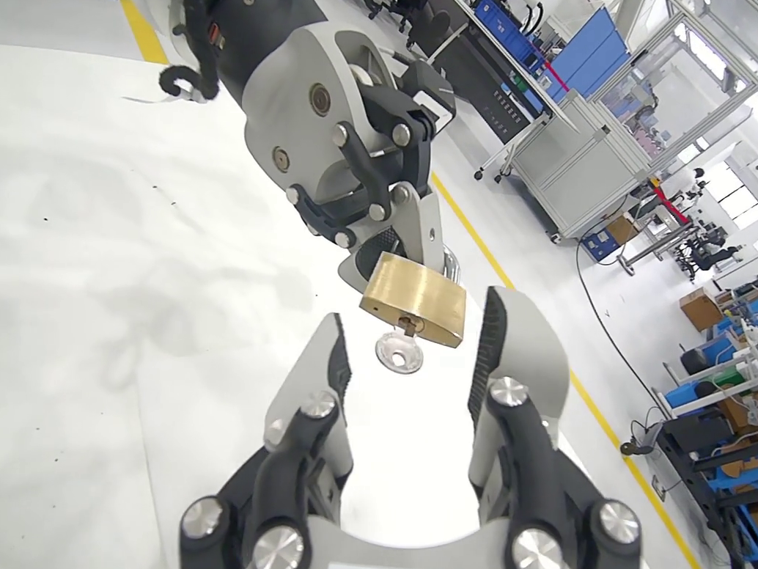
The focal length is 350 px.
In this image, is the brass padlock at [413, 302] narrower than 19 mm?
No
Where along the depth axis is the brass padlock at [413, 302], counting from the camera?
147 mm
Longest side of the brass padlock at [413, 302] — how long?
46 mm
